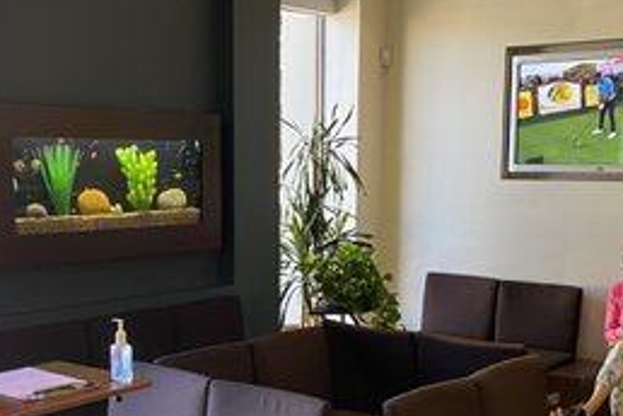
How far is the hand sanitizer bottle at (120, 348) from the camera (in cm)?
299.2
